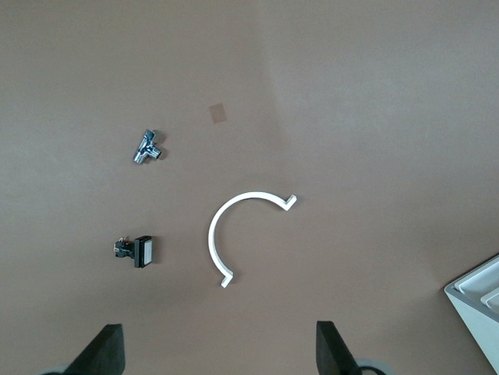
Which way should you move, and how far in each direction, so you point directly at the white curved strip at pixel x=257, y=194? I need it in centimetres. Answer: right by 3.6, up by 4.7
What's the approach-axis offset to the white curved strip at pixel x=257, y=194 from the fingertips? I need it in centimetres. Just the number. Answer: 39.7
